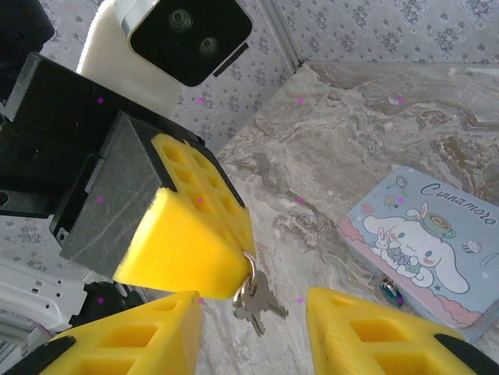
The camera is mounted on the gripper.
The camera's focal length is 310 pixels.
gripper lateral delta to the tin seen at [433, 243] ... right: 19.5 cm
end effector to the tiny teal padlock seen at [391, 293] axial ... 19.7 cm
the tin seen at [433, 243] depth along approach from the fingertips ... 19.6 cm
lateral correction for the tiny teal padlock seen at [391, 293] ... right
